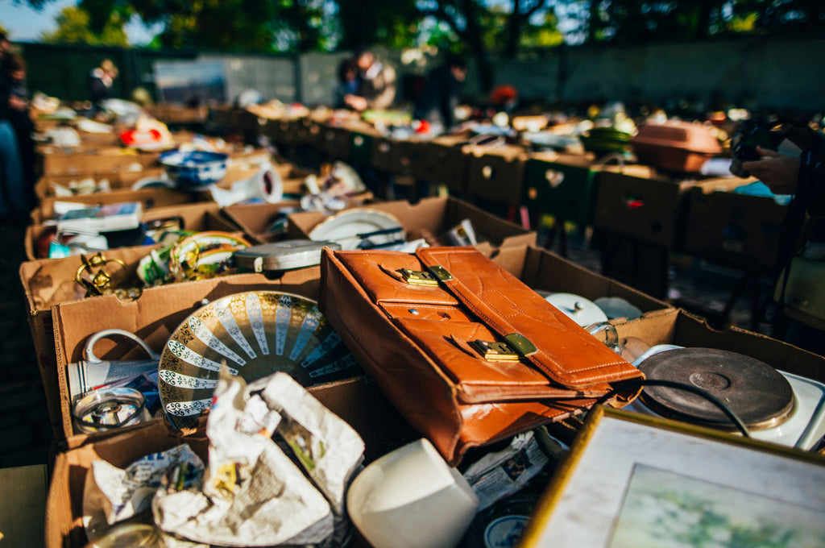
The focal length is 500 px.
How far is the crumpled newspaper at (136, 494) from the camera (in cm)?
102.1
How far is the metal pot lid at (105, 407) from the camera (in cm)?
124.5
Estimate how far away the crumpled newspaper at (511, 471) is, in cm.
111.3
